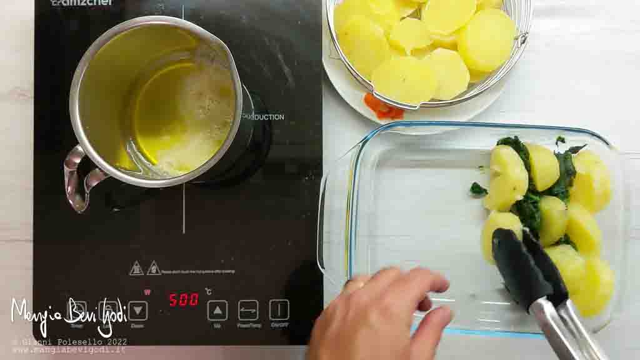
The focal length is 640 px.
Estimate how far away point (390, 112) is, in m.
0.62
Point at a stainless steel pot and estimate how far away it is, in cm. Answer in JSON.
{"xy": [108, 106], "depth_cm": 54.9}
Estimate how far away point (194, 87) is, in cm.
56.2
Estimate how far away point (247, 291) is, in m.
0.61
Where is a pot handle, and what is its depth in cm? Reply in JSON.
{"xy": [75, 180], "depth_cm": 55.1}
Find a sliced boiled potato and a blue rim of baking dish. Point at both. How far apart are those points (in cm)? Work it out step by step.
Sliced boiled potato: pixel (505, 179), depth ~ 57.7 cm
Blue rim of baking dish: pixel (447, 125), depth ~ 59.7 cm
Difference across the image ~ 7.0 cm
Depth difference = 59.7 - 57.7 = 2.0 cm
Straight-line distance = sqrt(difference across the image**2 + depth difference**2) = sqrt(7.0**2 + 2.0**2) = 7.3 cm
